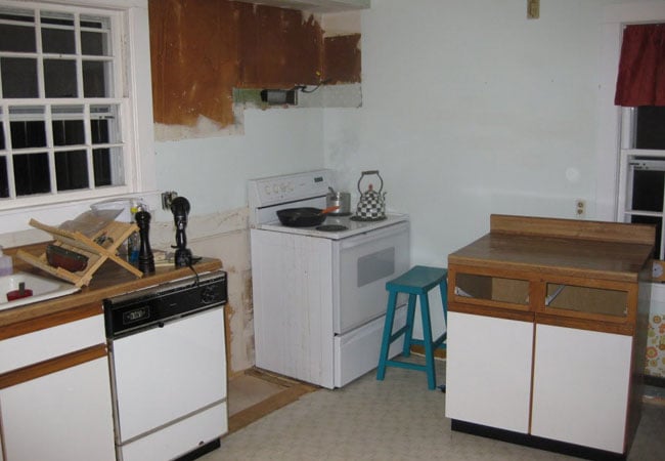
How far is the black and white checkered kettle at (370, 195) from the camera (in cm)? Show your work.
Endpoints: (370, 169), (370, 221)
True span ≈ 32.2 cm
Apparent span = 221 - 169 = 52 px
Focal length ≈ 710 px
Distance from the camera = focal length * true span / apparent span = 710 * 32.2 / 52 = 439.7 cm
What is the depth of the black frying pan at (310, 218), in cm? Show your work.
Endpoints: (276, 211), (336, 209)
True span ≈ 36.3 cm
Apparent span = sqrt((336 - 276)^2 + (211 - 209)^2) = 60 px
Distance from the camera = focal length * true span / apparent span = 710 * 36.3 / 60 = 429.5 cm
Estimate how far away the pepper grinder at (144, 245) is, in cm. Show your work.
Endpoints: (142, 208), (147, 275)
True span ≈ 30.4 cm
Apparent span = sqrt((147 - 142)^2 + (275 - 208)^2) = 67 px
Distance from the camera = focal length * true span / apparent span = 710 * 30.4 / 67 = 322.1 cm
